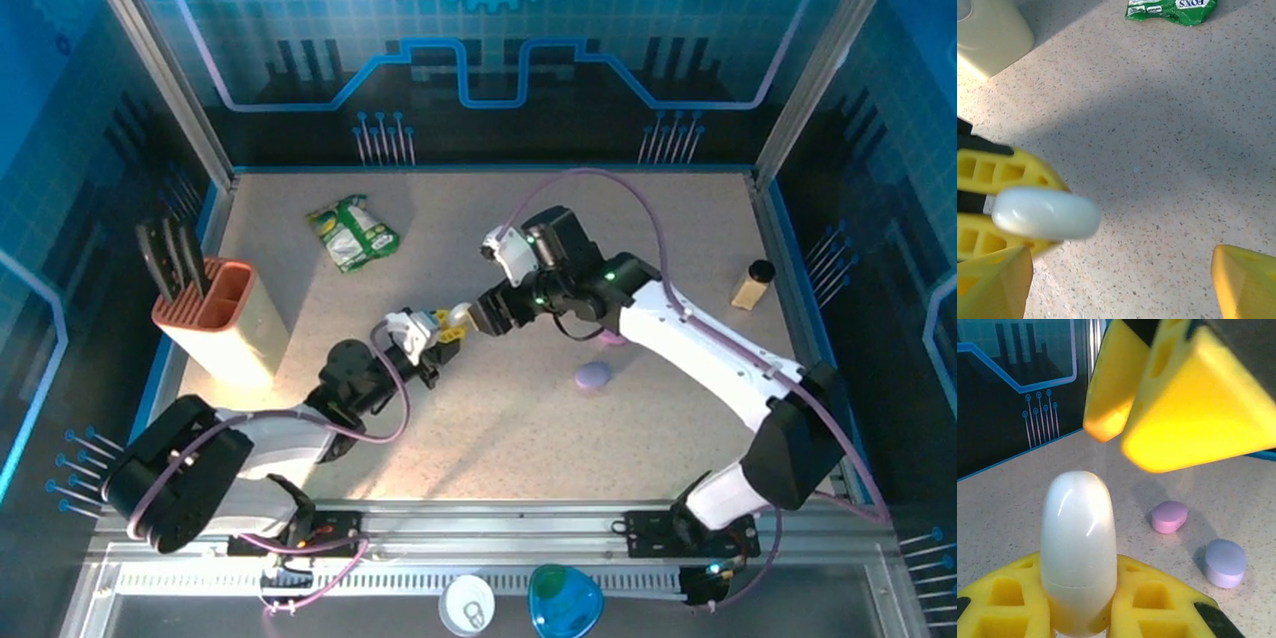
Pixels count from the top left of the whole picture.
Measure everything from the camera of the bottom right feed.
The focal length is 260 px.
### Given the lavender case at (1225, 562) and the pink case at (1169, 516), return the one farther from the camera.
The pink case.

